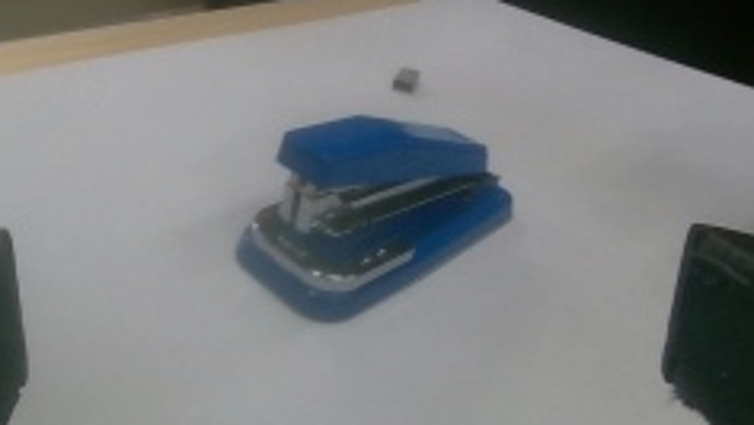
Query: The stapler at (394, 199) — real length, in m?
Result: ~0.110 m
Query: Is the width of the stapler at (394, 199) above 0.04 m?
Result: yes
